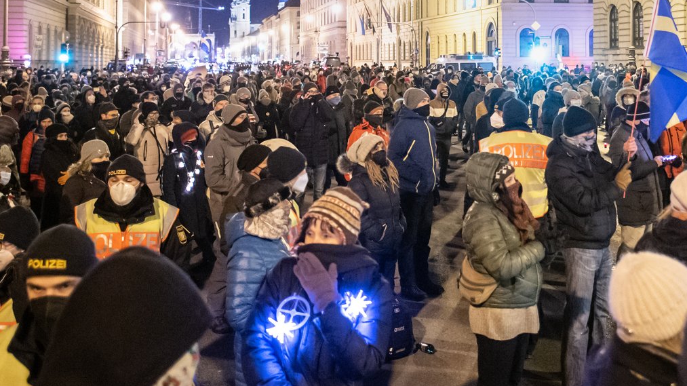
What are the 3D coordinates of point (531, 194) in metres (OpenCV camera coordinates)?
(1.63, 0.02, 6.79)

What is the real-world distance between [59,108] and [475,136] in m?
6.85

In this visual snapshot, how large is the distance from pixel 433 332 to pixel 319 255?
4209 millimetres

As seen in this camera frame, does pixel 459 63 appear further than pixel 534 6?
No

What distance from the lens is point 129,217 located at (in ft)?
17.4

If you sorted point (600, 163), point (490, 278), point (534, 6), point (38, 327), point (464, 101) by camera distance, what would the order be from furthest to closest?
point (534, 6) → point (464, 101) → point (600, 163) → point (490, 278) → point (38, 327)

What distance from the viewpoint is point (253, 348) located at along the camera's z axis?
3.55 m

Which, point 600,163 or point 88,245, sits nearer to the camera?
point 88,245

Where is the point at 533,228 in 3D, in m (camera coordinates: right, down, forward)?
(1.14, 0.22, 4.71)

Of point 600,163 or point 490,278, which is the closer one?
point 490,278

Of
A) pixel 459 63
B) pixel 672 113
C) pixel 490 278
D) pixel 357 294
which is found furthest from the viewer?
pixel 459 63

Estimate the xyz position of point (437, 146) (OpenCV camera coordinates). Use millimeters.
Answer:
(1682, -829, 14060)

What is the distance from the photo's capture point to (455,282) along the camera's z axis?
9283 mm

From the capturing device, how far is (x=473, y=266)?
4652 mm

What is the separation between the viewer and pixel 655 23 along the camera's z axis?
7523 mm

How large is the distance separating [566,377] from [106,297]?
182 inches

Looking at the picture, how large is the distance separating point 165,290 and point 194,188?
7536mm

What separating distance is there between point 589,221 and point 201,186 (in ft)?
17.4

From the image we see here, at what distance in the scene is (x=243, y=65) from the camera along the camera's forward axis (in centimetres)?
4810

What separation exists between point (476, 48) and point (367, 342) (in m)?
70.4

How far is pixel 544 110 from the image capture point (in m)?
12.8

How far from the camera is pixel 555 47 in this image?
215 feet

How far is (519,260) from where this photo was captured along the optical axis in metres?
4.48
